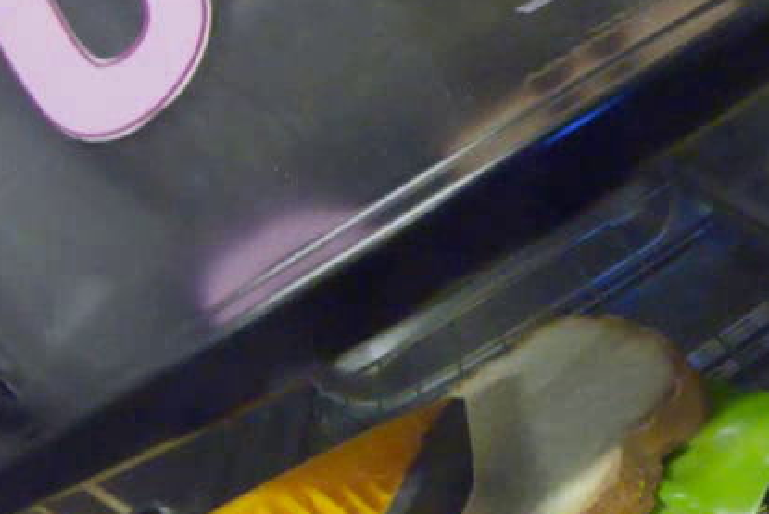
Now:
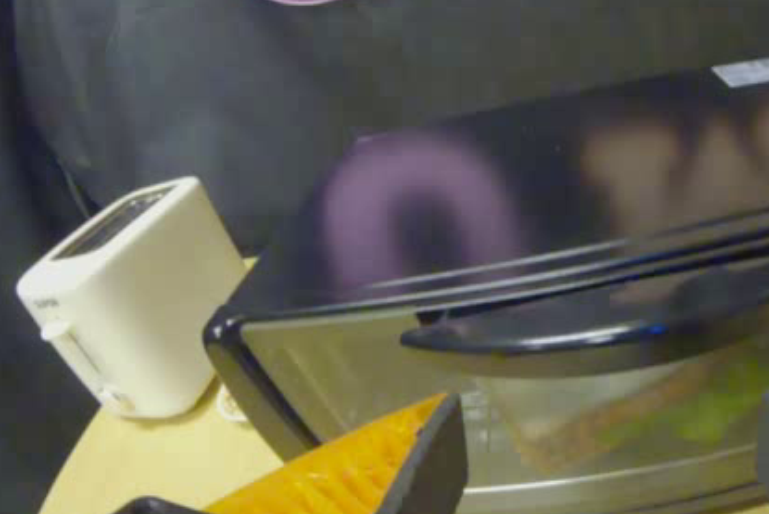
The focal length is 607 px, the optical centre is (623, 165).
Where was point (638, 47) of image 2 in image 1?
[487, 48]
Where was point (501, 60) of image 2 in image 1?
[344, 116]
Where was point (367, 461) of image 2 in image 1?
on the gripper
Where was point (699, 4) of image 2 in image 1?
out of view
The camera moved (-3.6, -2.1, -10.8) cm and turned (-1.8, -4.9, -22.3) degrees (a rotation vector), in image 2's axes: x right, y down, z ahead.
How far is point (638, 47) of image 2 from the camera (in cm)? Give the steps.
Same point in image 1: (487, 48)
Lens distortion: too large to triangulate
Depth ≈ 63.8 cm
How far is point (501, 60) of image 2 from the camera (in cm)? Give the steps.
Same point in image 1: (344, 116)
Lens distortion: too large to triangulate
Depth ≈ 62.3 cm
